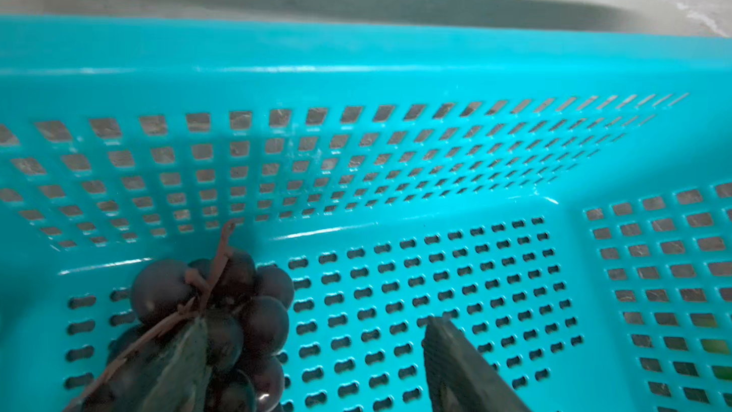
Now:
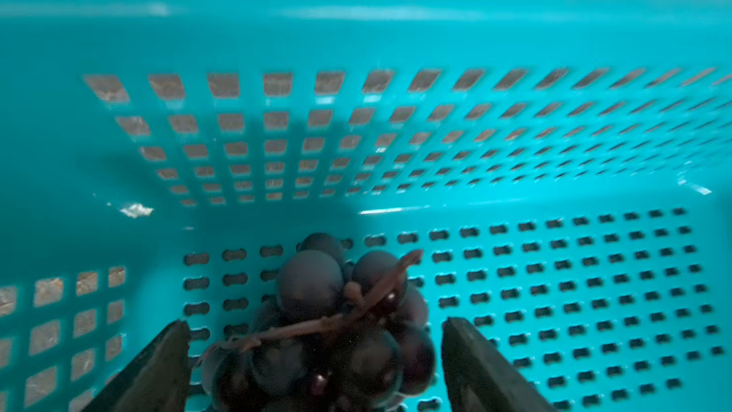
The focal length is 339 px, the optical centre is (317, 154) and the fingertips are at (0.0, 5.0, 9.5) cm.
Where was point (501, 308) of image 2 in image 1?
[387, 321]
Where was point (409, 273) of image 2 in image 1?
[299, 295]
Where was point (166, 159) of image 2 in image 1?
[25, 201]
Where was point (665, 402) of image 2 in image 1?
[536, 392]
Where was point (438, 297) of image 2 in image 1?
[327, 316]
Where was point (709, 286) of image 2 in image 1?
[566, 283]
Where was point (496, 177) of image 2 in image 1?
[387, 197]
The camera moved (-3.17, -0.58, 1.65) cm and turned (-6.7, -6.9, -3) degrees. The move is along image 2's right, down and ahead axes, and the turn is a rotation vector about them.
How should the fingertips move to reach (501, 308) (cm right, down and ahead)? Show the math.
Match in image 1: (387, 321)
Lens distortion: small
Without the rotation = (387, 321) rotated by (6.7, 6.9, 3) degrees = (418, 283)
Shift in x = 418 - 501 = -83 px
Pixels from centre = 418 - 317 = 101 px
Depth = (focal length * move right - pixels from centre * move ahead) / shift = (339 * (-3.17) - 101 * 1.65) / (-83) = (-1074.63 - 166.65) / (-83) = -1241.28 / (-83) = 15.0 cm
Right of the camera ≈ 8.2 cm
Down from the camera ≈ 6.4 cm
Offset = (right, down, depth) - fingertips = (8.2, 6.4, 15.0) - (0.0, 5.0, 9.5) = (8.2, 1.4, 5.5) cm
Between the fingers? no
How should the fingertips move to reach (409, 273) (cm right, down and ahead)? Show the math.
Match in image 1: (299, 295)
Lens distortion: small
Without the rotation = (299, 295) rotated by (6.7, 6.9, 3) degrees = (334, 250)
Shift in x = 334 - 409 = -75 px
Pixels from centre = 334 - 317 = 17 px
Depth = (focal length * move right - pixels from centre * move ahead) / shift = (339 * (-3.17) - 17 * 1.65) / (-75) = (-1074.63 - 28.05) / (-75) = -1102.68 / (-75) = 14.7 cm
Right of the camera ≈ 4.0 cm
Down from the camera ≈ 4.8 cm
Offset = (right, down, depth) - fingertips = (4.0, 4.8, 14.7) - (0.0, 5.0, 9.5) = (4.0, -0.2, 5.2) cm
Between the fingers? no
